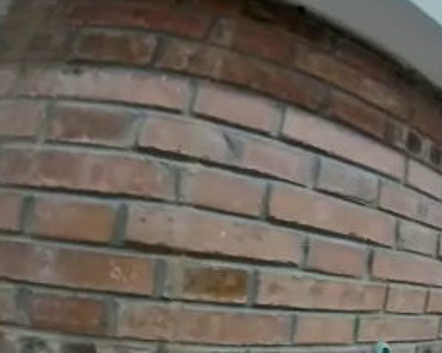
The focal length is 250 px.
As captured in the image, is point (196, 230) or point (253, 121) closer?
point (196, 230)

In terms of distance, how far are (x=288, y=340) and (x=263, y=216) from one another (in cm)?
18.4

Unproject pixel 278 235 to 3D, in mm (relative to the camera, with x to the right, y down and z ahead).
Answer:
(76, 76, 330)

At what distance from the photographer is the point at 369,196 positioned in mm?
361

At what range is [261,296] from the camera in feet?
1.01

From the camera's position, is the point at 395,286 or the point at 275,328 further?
the point at 395,286

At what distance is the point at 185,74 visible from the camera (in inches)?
14.27

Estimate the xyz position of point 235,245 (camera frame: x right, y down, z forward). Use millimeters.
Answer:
(16, 86, 320)

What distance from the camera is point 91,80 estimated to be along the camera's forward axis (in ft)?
1.14

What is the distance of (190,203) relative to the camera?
326 mm

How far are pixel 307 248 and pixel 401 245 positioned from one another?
0.618 feet

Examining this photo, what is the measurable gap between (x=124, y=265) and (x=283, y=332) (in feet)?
0.76

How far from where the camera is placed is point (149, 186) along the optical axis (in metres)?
0.32

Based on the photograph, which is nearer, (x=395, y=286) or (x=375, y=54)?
(x=395, y=286)

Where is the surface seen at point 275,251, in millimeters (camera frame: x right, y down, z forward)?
(71, 98, 324)

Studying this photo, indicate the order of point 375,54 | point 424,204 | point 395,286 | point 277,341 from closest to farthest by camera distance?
point 277,341
point 395,286
point 424,204
point 375,54

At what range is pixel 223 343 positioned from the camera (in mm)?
287

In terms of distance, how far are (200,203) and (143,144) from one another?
10.2cm

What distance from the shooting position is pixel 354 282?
32.8cm

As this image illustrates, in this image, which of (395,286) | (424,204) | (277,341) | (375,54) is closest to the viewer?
(277,341)

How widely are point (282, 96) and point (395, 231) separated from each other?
0.941 ft

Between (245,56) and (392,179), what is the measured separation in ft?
0.99

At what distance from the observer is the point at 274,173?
34.8cm
